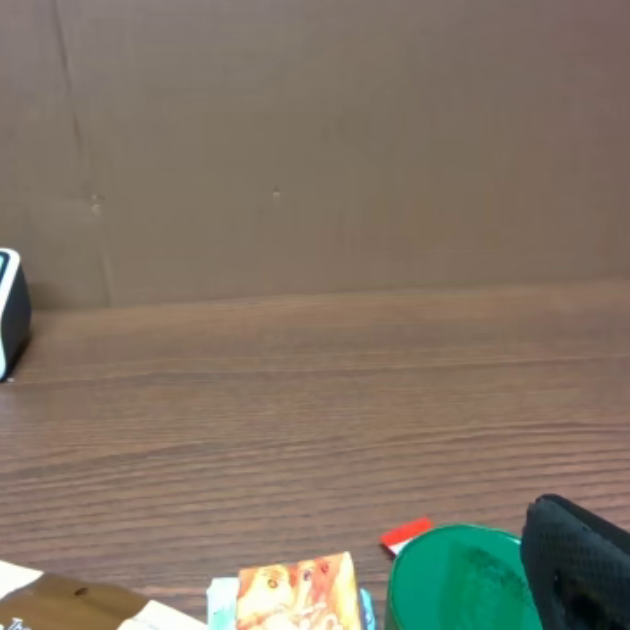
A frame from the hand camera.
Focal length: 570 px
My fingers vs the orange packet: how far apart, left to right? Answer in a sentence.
Compared with the fingertips, the orange packet sits off to the side by 1.8 cm to the right.
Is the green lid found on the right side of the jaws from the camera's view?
Yes
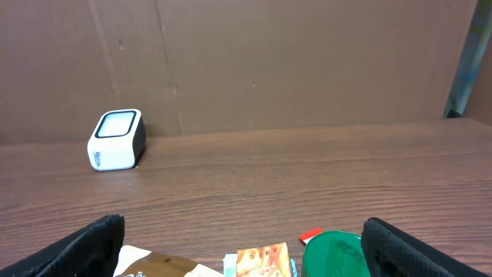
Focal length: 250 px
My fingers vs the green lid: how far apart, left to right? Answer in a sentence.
Compared with the fingertips, the green lid sits off to the side by 7.1 cm to the right.
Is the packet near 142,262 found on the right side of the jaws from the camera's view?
No
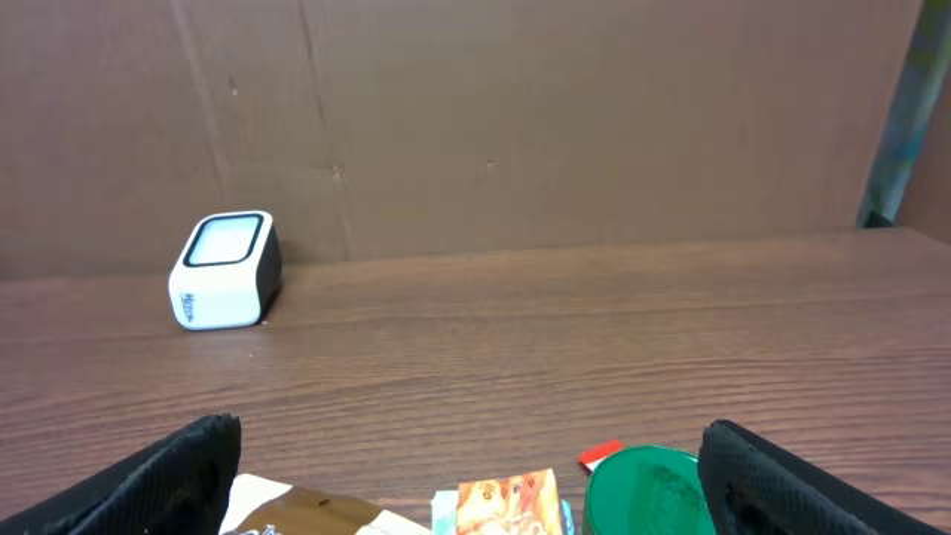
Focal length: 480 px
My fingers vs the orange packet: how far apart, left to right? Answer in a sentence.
Compared with the fingertips, the orange packet sits off to the side by 1.8 cm to the right.
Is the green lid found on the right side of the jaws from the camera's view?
Yes
